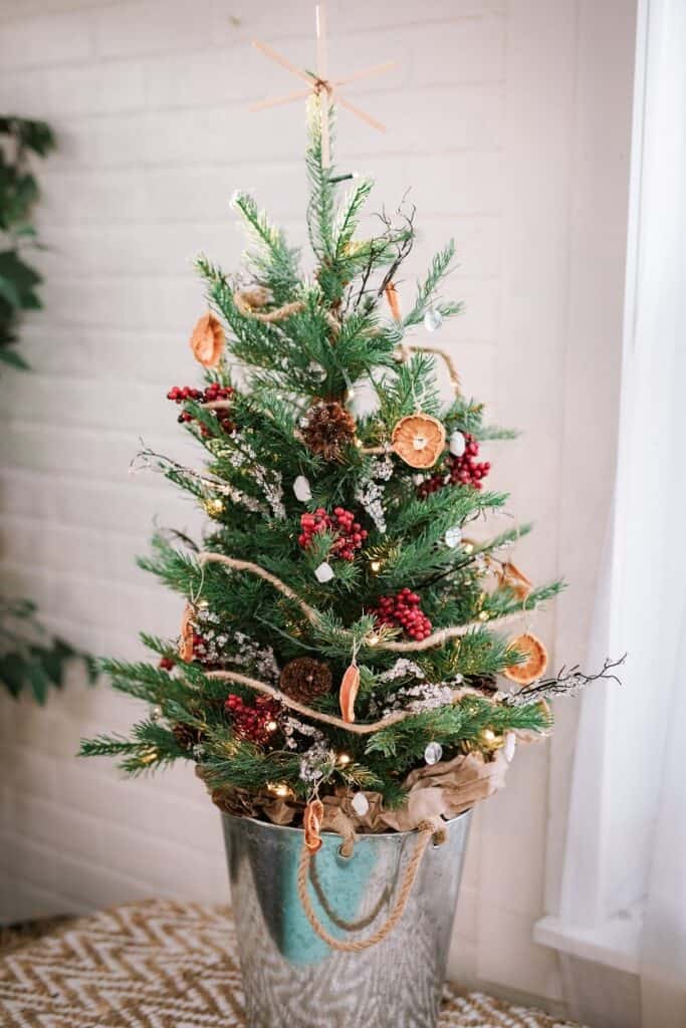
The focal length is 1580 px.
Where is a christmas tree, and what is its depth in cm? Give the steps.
Position in the image: (334, 533)
Edge pixels: (313, 101), (350, 811)
Apparent span = √((350 − 313)² + (811 − 101)²) = 711 px
Real span ≈ 68.3 cm
Distance from the camera = focal length × real span ÷ apparent span = 1580 × 68.3 ÷ 711 = 151.8 cm
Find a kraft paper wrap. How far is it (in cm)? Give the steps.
Position in the image: (417, 808)
Edge pixels: (222, 808), (503, 783)
Apparent span = √((503 − 222)² + (808 − 783)²) = 282 px
Real span ≈ 27.2 cm
Distance from the camera = focal length × real span ÷ apparent span = 1580 × 27.2 ÷ 282 = 152.4 cm
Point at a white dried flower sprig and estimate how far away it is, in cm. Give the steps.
Position in the image: (375, 490)
Edge pixels: (378, 530), (379, 460)
Apparent span = √((379 − 378)² + (530 − 460)²) = 70 px
Real span ≈ 6.7 cm
Distance from the camera = focal length × real span ÷ apparent span = 1580 × 6.7 ÷ 70 = 151.2 cm
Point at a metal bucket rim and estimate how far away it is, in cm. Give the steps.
Position in the image: (334, 833)
Edge pixels: (221, 815), (468, 815)
Apparent span = 468 − 221 = 247 px
Real span ≈ 23.6 cm
Distance from the camera = focal length × real span ÷ apparent span = 1580 × 23.6 ÷ 247 = 151.0 cm
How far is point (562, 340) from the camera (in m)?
1.69
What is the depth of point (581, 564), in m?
1.70
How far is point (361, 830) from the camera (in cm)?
151.4
